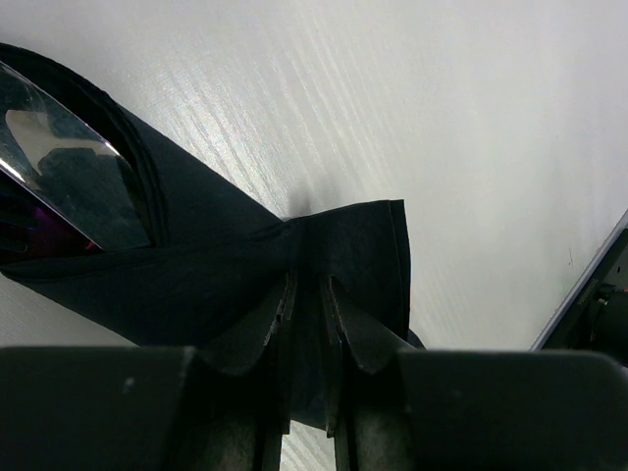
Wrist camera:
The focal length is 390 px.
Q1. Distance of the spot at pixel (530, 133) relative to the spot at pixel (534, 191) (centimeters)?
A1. 4.1

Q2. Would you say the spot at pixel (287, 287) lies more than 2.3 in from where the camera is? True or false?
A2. true

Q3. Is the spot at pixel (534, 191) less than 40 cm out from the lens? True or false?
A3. true

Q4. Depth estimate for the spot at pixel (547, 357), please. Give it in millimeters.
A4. 34

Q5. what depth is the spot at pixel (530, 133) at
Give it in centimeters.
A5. 24.8

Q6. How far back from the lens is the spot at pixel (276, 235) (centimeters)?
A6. 14.0

